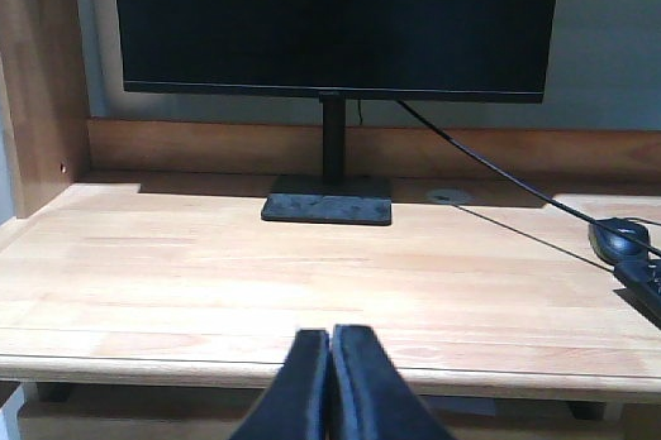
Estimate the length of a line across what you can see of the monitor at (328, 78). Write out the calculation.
Actual size ≈ 56.8 cm
Endpoints: (123, 78), (545, 78)
Apparent size = 545 - 123 = 422 px
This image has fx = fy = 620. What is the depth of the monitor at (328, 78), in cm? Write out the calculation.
Depth = focal length * actual size / apparent size = 620 * 56.8 / 422 = 83.5 cm
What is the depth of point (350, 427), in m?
0.091
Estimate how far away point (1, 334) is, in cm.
55.8
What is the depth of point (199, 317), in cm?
59.1
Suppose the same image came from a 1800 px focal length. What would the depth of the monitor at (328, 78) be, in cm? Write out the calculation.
Depth = focal length * actual size / apparent size = 1800 * 56.8 / 422 = 242.3 cm
